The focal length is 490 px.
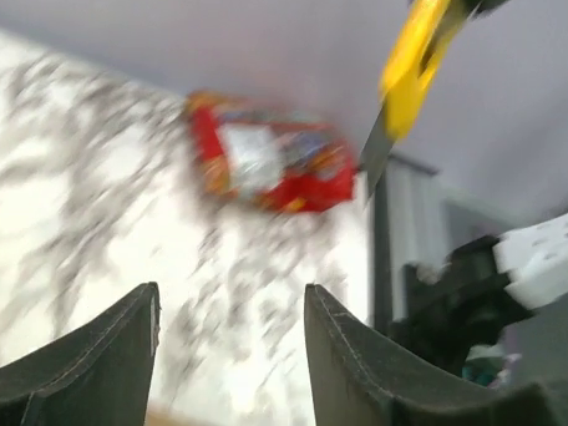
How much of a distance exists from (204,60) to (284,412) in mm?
477

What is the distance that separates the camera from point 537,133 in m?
0.73

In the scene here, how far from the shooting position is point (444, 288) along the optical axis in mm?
519

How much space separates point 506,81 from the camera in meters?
0.68

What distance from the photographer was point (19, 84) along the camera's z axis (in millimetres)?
583

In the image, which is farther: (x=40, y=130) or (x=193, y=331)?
(x=40, y=130)

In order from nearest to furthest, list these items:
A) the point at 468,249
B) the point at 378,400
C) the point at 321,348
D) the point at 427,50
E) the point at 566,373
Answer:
the point at 378,400
the point at 321,348
the point at 427,50
the point at 468,249
the point at 566,373

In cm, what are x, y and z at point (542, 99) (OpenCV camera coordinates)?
(35.4, -15.6, 69.6)

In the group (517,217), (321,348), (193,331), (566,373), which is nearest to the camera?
(321,348)

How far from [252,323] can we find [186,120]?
28.8 cm

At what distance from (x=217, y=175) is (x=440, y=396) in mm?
480

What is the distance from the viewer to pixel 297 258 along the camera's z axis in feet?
1.91

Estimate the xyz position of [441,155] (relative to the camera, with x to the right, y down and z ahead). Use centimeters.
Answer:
(24.3, -8.9, 77.6)

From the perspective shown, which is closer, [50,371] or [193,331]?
[50,371]

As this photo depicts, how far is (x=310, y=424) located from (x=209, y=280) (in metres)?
0.17

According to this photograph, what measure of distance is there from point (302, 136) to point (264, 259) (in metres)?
0.17

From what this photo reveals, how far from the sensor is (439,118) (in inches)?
28.80

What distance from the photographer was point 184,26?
0.65m

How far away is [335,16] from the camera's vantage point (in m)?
0.63

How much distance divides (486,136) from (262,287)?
43.2 centimetres

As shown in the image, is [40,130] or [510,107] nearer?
[40,130]

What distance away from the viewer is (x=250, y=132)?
597 millimetres

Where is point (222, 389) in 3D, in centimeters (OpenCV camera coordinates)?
(-5.8, 16.4, 44.5)
